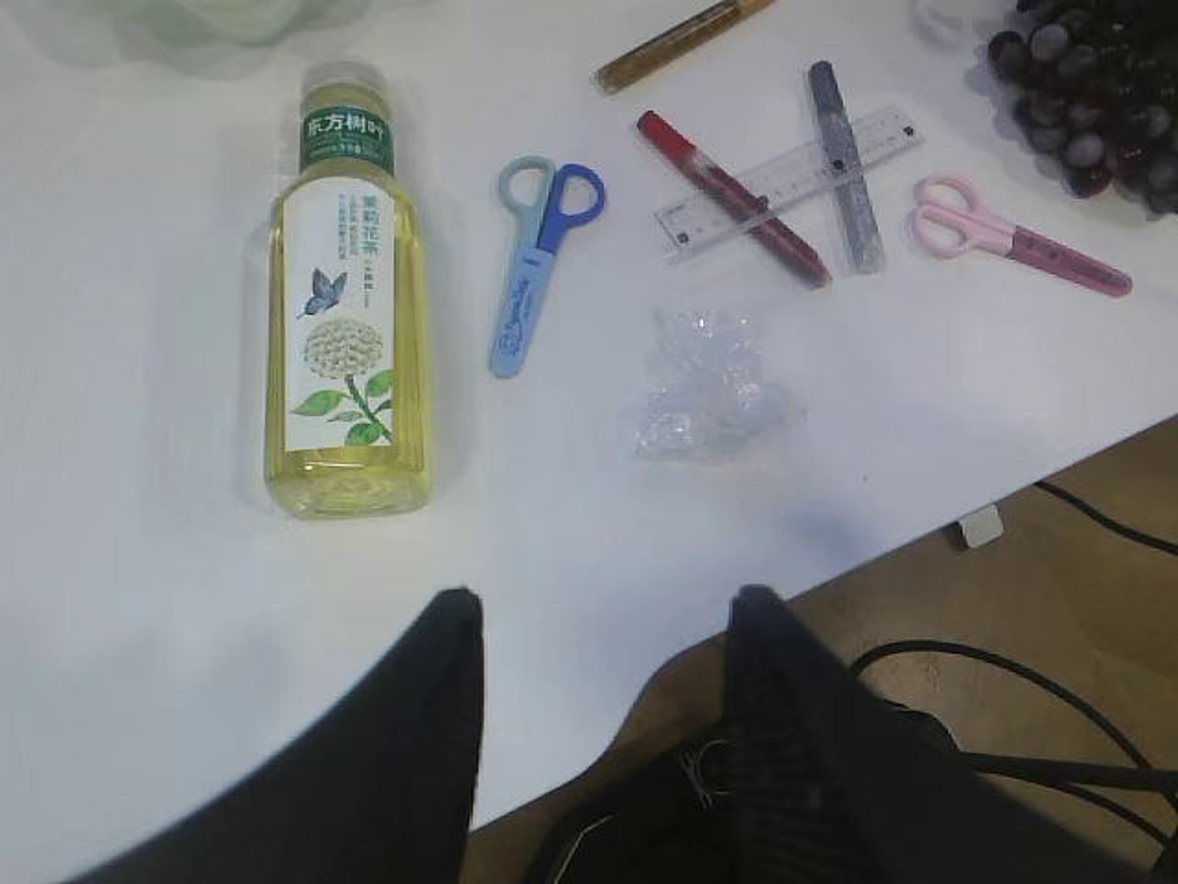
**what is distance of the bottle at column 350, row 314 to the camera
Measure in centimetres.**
Roughly 34.8 cm from the viewpoint.

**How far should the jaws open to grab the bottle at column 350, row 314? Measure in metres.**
Just about 0.060 m.

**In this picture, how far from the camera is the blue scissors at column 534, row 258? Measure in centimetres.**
Around 43.5 cm.

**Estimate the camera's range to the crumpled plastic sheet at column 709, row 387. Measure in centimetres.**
Roughly 42.7 cm from the viewpoint.

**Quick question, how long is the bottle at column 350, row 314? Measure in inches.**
I'd say 7.7 in.

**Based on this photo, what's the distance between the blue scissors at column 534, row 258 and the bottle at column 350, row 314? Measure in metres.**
Best guess: 0.114 m.

